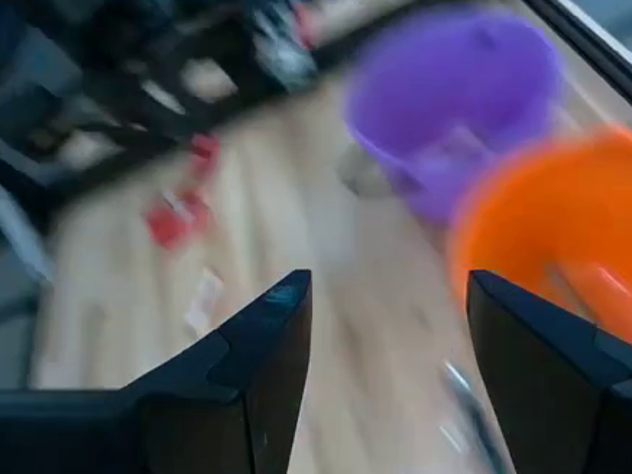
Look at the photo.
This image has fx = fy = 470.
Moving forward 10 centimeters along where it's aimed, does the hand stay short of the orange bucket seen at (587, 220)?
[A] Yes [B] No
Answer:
A
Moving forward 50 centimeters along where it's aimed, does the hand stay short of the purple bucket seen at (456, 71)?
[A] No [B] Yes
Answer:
A
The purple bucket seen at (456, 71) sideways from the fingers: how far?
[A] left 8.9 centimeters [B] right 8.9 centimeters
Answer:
B
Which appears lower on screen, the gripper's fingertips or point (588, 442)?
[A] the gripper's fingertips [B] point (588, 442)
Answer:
B
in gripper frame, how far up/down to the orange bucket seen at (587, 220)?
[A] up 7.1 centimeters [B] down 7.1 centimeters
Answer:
B
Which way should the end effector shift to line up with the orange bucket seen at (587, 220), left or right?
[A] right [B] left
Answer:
A
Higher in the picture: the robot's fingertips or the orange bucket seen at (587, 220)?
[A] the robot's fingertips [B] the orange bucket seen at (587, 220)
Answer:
B
